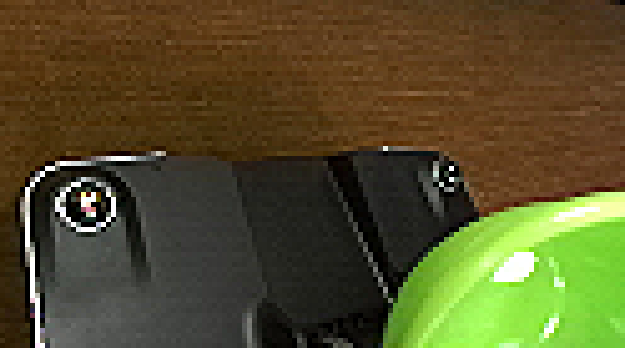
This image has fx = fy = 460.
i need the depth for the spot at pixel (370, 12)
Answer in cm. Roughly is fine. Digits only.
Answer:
103
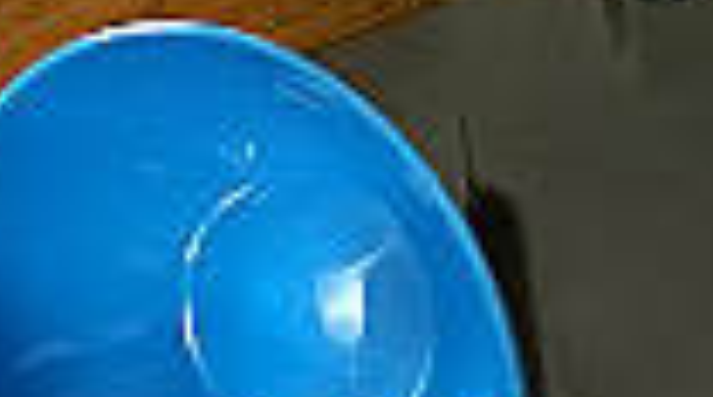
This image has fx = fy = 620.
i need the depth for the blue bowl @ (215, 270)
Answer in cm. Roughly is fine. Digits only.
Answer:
20
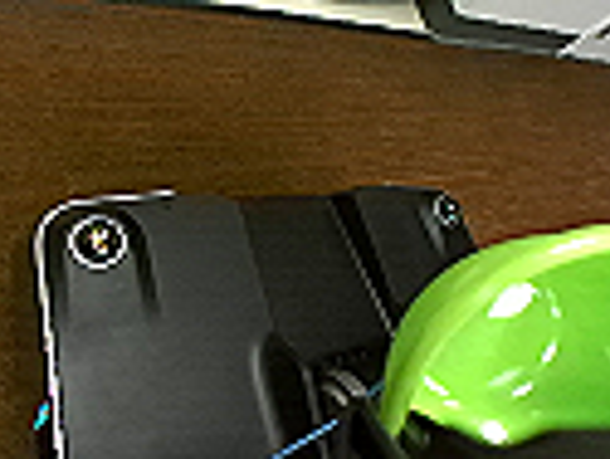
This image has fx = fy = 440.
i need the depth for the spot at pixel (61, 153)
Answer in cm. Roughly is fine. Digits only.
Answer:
64
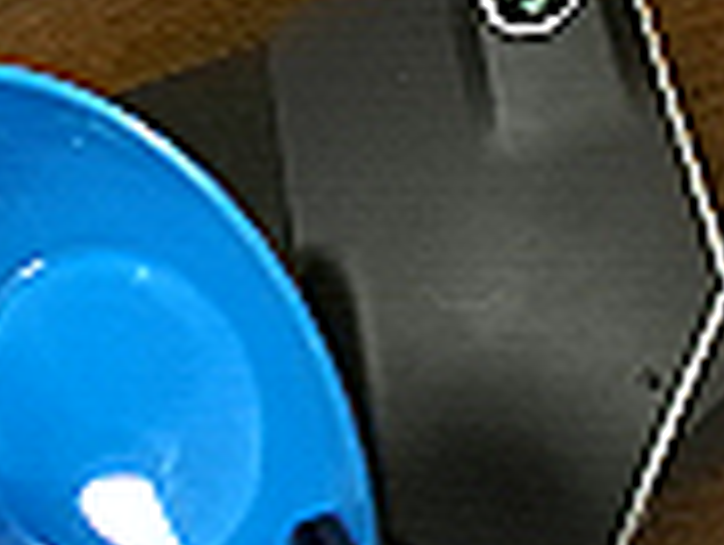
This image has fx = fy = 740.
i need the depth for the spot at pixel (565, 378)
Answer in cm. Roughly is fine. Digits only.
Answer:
42
